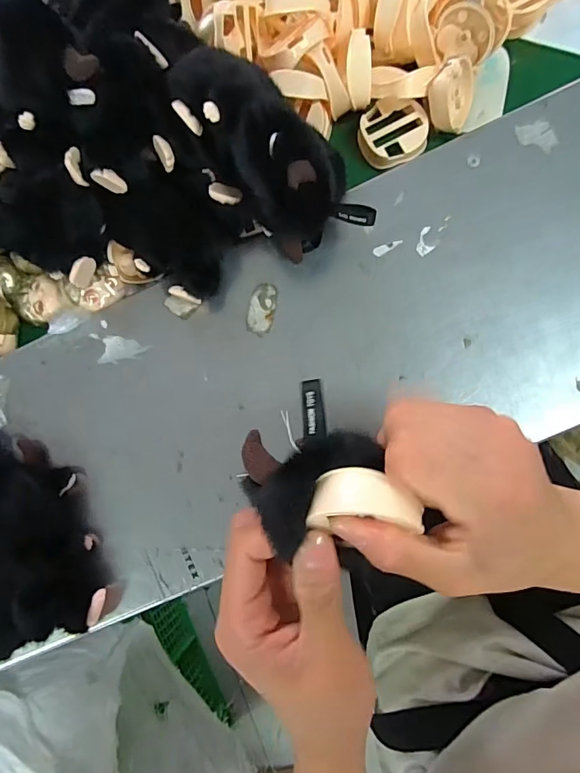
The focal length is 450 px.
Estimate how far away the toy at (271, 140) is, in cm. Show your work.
Opposite edges: (201, 45), (359, 225)
Physical span ≈ 16.9 cm
Span in pixels = √((359 − 201)² + (225 − 45)²) = 240 px
Depth = focal length × physical span ÷ span in pixels = 450 × 16.9 ÷ 240 = 31.7 cm
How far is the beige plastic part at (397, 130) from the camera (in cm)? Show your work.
Opposite edges: (357, 133), (429, 133)
Physical span ≈ 6.1 cm
Span in pixels = 429 − 357 = 72 px
Depth = focal length × physical span ÷ span in pixels = 450 × 6.1 ÷ 72 = 38.1 cm
